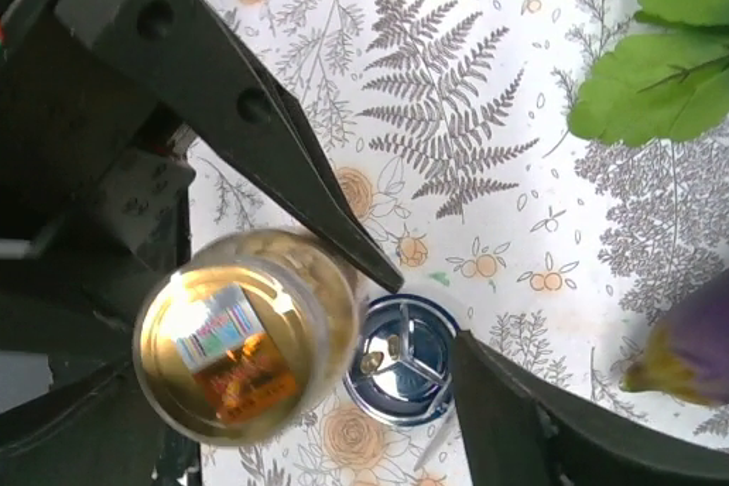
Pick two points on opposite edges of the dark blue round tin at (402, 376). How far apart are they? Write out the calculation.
Actual size ≈ 7.3 cm
Opposite edges: (386, 423), (429, 300)
Apparent size = √((429 - 386)² + (423 - 300)²) = 130 px
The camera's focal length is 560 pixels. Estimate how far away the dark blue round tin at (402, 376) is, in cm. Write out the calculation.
Distance = focal length × actual size / apparent size = 560 × 7.3 / 130 = 31.4 cm
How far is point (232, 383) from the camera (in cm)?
11.3
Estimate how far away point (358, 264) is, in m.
0.166
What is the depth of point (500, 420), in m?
0.111
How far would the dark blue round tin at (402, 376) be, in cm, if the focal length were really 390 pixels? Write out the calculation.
Distance = focal length × actual size / apparent size = 390 × 7.3 / 130 = 21.9 cm
